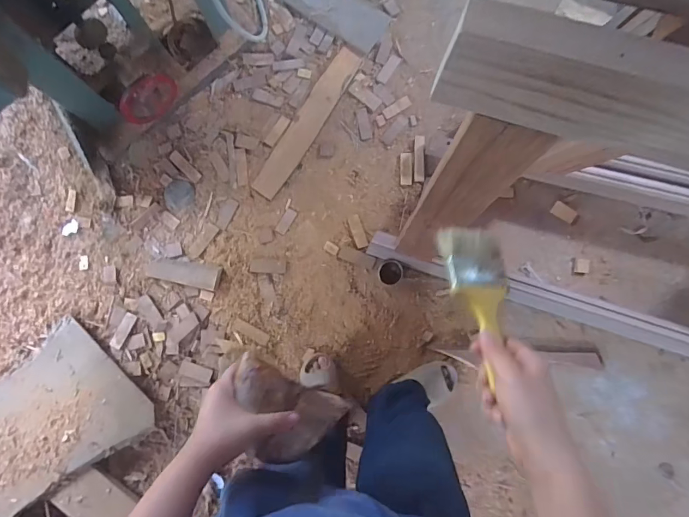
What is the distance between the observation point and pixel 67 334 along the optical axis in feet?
4.217

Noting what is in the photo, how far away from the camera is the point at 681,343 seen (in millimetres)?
1265

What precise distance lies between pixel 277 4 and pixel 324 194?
72.3 centimetres

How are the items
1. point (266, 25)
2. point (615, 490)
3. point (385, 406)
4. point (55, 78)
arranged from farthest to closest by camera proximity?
point (266, 25), point (615, 490), point (55, 78), point (385, 406)

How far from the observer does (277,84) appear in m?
1.429

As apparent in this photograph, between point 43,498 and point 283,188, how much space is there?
1.231 meters

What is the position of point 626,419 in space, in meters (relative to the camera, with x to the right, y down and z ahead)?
(0.857, 0.491, 1.325)

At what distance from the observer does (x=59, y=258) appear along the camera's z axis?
1.379m

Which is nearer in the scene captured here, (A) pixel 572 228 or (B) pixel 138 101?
(B) pixel 138 101

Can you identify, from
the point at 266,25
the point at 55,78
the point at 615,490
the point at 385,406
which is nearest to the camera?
the point at 385,406

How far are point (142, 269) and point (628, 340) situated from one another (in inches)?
61.54

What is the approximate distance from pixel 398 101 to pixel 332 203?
16.40 inches

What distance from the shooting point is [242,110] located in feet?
4.665

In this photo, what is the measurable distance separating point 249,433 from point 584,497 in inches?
12.53

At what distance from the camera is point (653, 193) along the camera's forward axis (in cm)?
132.5

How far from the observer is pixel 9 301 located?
1360 millimetres

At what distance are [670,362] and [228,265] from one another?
1.410 m

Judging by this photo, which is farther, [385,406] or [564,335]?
[564,335]

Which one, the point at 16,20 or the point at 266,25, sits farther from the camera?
the point at 266,25

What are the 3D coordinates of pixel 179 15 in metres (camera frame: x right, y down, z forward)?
(-0.569, -0.835, 1.385)

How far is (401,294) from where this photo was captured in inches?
52.44

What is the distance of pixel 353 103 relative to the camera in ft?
4.676

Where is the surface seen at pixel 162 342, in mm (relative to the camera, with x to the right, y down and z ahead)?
(-604, 278, 1327)
